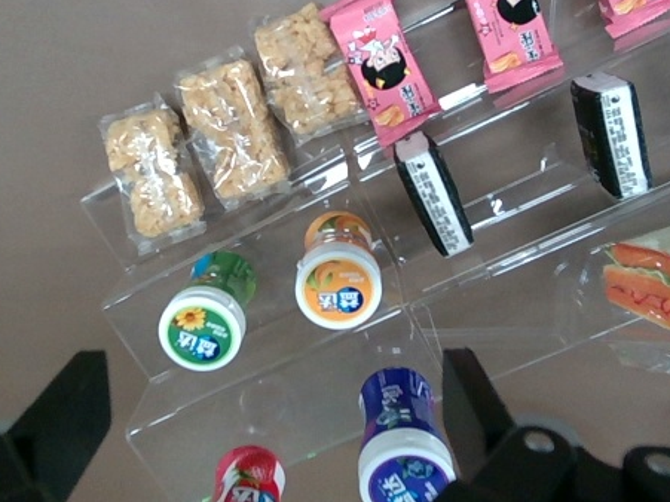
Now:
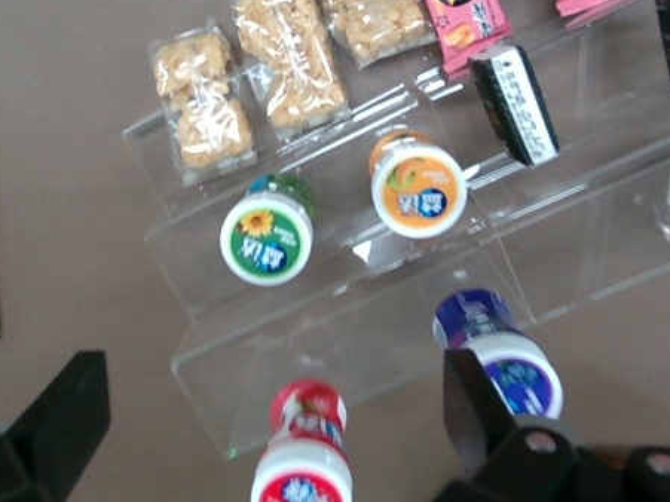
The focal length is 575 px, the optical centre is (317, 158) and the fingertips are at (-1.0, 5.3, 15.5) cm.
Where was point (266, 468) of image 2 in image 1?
out of view
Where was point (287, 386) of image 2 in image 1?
[230, 453]
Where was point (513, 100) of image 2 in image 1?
[427, 198]
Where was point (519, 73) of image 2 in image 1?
[432, 173]
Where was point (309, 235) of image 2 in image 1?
[240, 326]
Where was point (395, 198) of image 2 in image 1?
[315, 296]
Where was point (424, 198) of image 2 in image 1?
[341, 295]
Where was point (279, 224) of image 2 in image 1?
[211, 320]
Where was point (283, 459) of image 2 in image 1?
out of view
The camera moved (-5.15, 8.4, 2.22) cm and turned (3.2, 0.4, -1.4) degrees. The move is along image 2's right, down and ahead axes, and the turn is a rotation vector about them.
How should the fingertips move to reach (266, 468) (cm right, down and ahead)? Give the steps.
Match in image 1: out of view, so can't triangulate
Depth ≈ 30.2 cm
Right of the camera ≈ -2.7 cm
Down from the camera ≈ 16.5 cm
Offset = (right, down, depth) - fingertips = (-2.7, 16.5, 30.2) - (-1.0, 5.3, 15.5) = (-1.7, 11.2, 14.7) cm
Would the fingertips close on that exact spot? no
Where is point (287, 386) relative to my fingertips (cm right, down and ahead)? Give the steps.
Match in image 1: (230, 453)
Lens distortion: small
With the camera's turn undone = (230, 453) rotated by (-3.2, -0.4, 1.4) degrees = (215, 493)
Parallax in y = 493 - 386 = 107 px
Pixels from centre = 493 - 158 = 335 px
Depth = (focal length × move down - pixels from centre × move ahead) / parallax = (575 × 8.4 - 335 × 2.22) / 107 = (4830 - 743.7) / 107 = 4086.3 / 107 = 38.2 cm
Right of the camera ≈ -2.0 cm
Down from the camera ≈ 15.3 cm
Offset = (right, down, depth) - fingertips = (-2.0, 15.3, 38.2) - (-1.0, 5.3, 15.5) = (-1.0, 10.0, 22.7) cm
Would the fingertips close on that exact spot? no
